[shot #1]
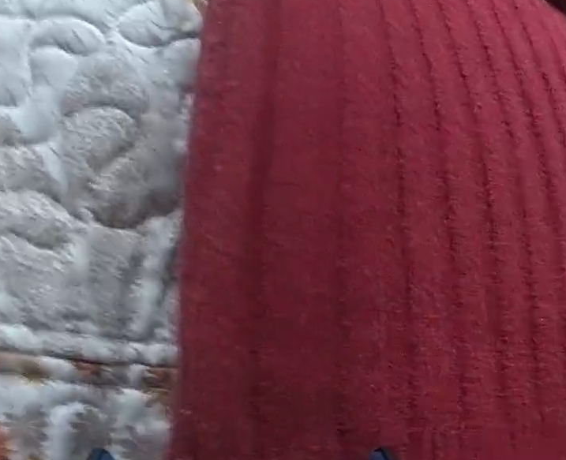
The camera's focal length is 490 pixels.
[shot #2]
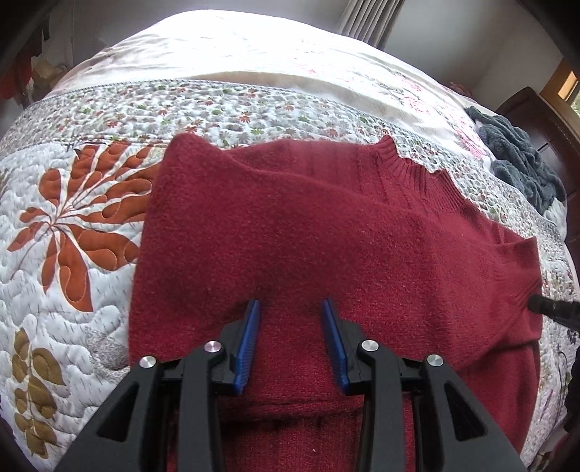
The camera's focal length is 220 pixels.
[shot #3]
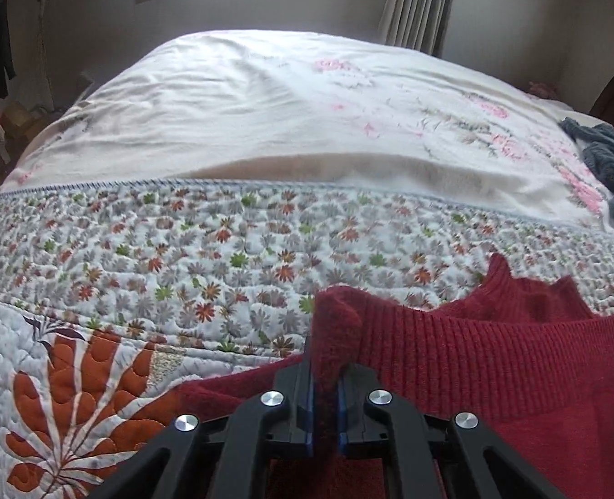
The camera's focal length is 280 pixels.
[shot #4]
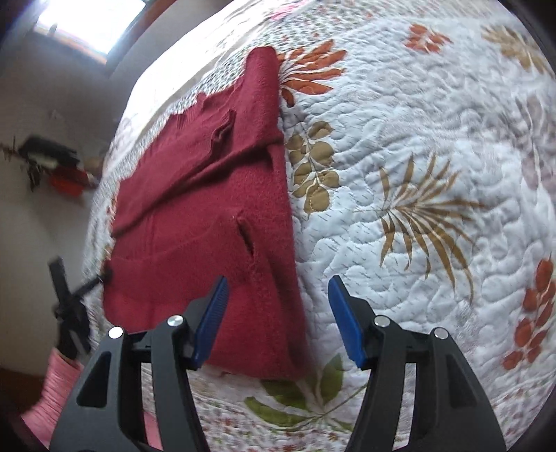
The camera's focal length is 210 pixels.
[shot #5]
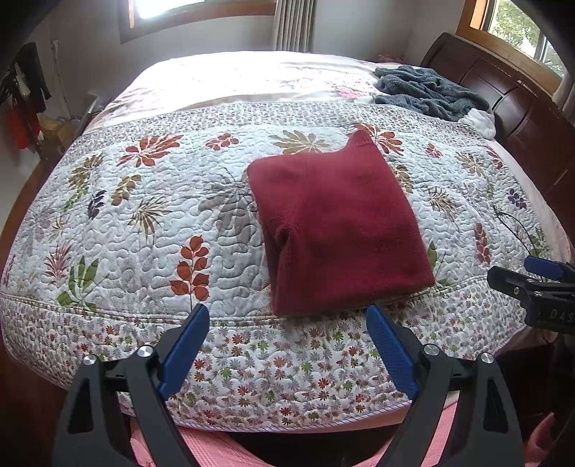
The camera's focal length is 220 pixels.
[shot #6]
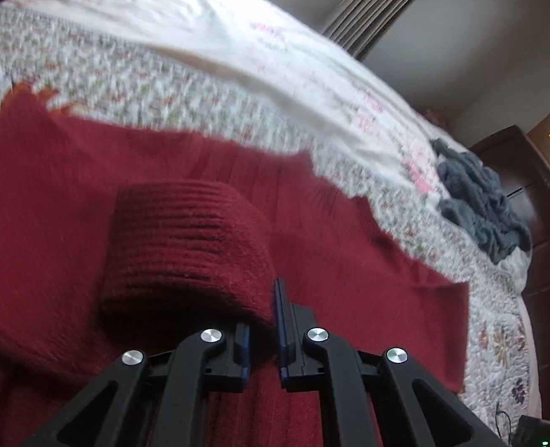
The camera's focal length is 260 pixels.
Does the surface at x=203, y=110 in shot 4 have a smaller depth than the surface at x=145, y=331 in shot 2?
no
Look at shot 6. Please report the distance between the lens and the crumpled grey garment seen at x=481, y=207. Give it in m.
0.667
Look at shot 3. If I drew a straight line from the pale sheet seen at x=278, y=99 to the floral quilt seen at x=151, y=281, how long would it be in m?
0.338
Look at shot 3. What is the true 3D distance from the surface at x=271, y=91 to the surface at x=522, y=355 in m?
0.475
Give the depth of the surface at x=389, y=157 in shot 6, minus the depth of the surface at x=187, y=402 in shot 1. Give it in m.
0.391
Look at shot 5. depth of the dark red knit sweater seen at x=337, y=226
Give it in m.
0.294
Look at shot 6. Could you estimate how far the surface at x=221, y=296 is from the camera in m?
0.087
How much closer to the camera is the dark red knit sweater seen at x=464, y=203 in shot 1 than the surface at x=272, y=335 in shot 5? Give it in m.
0.095
